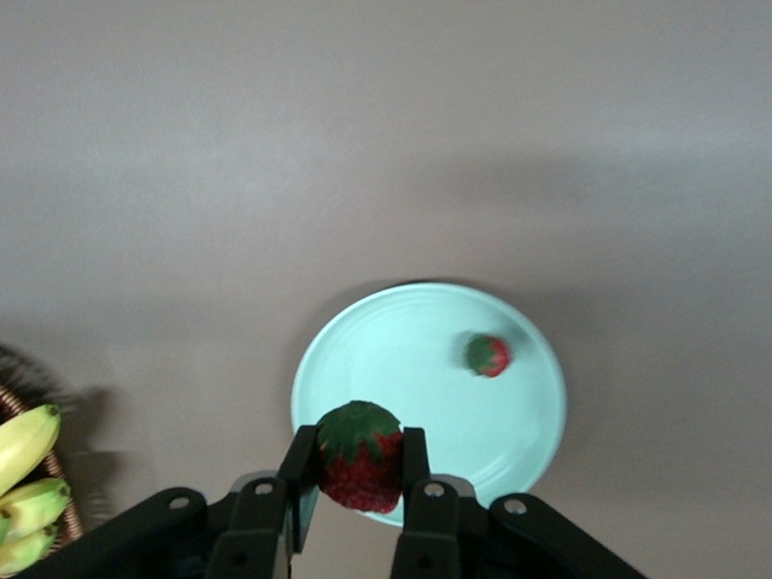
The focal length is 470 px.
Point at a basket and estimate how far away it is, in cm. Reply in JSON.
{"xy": [12, 407], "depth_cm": 34.0}
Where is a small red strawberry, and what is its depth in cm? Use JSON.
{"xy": [357, 434], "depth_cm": 14.0}
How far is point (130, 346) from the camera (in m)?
0.364
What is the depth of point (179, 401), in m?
0.375
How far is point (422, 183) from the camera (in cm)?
32.9
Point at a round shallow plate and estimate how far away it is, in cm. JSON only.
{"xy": [390, 352], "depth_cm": 35.4}
